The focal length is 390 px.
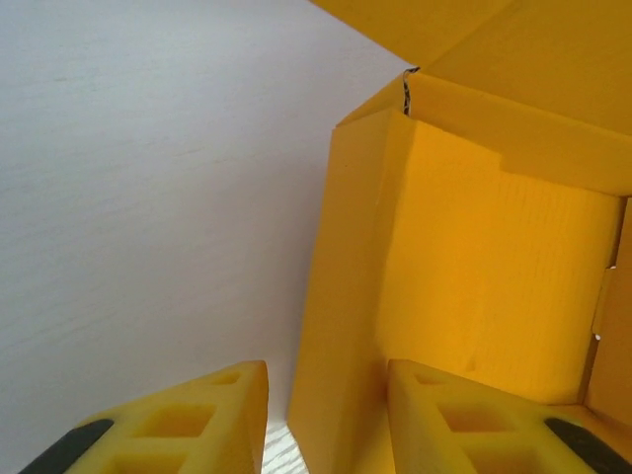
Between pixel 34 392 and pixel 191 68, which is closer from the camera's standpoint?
pixel 34 392

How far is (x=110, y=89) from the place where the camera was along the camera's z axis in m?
0.117

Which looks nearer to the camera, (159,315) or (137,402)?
(137,402)

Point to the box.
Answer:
[494, 268]

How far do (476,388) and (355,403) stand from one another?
0.031 meters

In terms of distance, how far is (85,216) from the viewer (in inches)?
4.37

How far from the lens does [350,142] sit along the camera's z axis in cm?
10.6

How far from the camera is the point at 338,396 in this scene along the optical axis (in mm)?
98

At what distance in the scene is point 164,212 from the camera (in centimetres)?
12.0

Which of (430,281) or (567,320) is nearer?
(430,281)

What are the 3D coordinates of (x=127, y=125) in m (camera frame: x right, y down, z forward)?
(-0.057, -0.034, 0.118)

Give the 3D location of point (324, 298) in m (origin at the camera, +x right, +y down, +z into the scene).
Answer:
(0.003, 0.018, 0.112)

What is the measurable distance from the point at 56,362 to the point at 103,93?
0.079 metres

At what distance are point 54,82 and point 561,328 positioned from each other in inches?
8.13

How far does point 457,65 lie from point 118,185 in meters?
0.098

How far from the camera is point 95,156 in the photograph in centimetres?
11.4

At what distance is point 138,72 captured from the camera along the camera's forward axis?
0.397 feet

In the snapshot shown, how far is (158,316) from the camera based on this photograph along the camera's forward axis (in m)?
0.117
